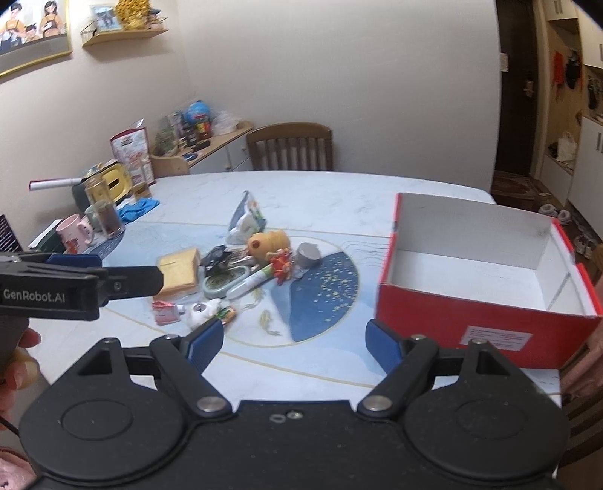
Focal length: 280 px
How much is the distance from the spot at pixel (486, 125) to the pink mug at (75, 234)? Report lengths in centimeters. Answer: 168.2 cm
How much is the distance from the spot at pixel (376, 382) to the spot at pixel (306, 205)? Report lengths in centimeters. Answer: 43.6 cm
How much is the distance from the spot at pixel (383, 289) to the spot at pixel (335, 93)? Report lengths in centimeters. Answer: 123.3 cm
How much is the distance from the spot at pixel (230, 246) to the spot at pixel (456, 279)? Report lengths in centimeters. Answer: 40.9 cm
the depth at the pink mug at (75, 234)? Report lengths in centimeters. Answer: 59.5 cm
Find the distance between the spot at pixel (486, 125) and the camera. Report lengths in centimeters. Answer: 101.7 cm
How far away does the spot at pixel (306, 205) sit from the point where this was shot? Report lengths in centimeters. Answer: 62.8 cm
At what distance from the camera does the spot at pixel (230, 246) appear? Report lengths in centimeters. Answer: 53.7 cm
